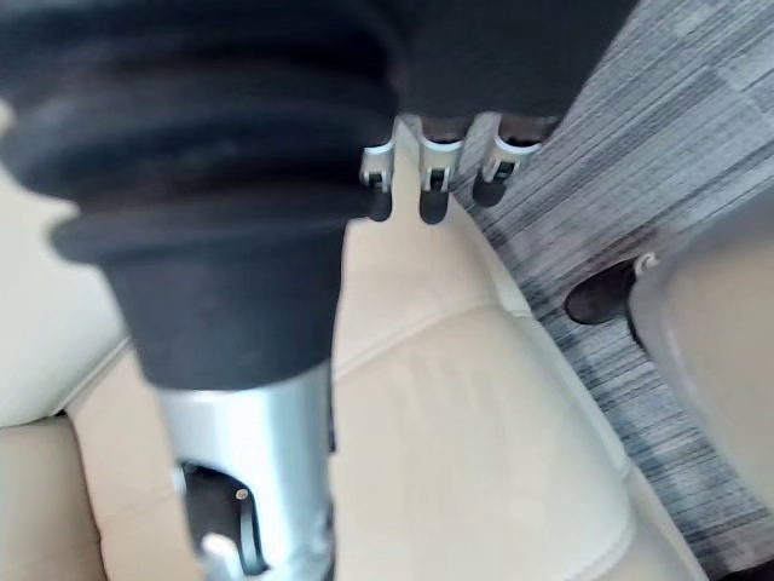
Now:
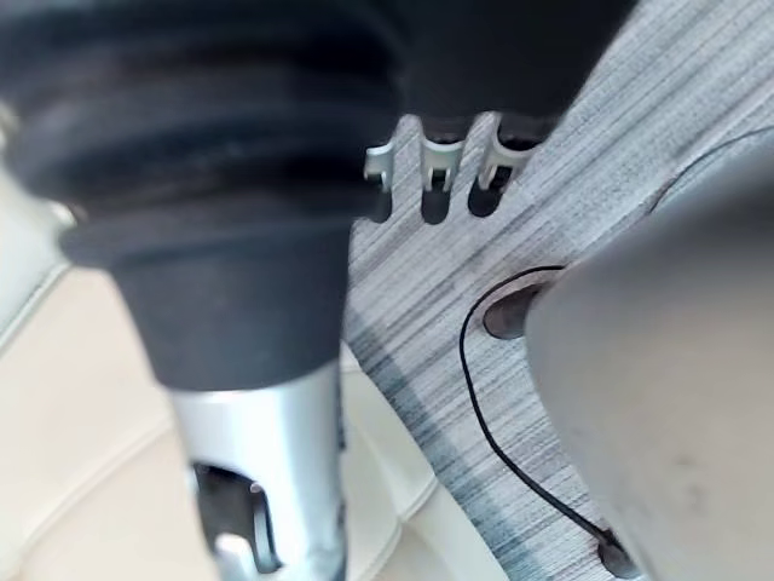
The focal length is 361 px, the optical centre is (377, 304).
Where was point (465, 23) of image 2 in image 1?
on the gripper
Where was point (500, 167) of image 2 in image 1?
on the gripper
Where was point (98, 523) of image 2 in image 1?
hidden
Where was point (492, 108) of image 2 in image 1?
on the gripper
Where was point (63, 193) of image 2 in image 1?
on the gripper
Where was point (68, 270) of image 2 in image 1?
hidden
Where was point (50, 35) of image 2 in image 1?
on the gripper
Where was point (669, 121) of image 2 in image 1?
out of view
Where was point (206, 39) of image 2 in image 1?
on the gripper
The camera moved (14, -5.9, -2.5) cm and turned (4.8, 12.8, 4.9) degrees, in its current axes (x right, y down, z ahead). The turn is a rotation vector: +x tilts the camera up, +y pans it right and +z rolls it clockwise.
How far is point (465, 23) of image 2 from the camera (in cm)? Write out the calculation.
Same point in image 1: it moves with the camera, so can't triangulate
Depth by eye ≈ 4.7 cm
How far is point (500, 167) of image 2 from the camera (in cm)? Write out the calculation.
Same point in image 1: it moves with the camera, so can't triangulate
Depth by eye ≈ 15.1 cm
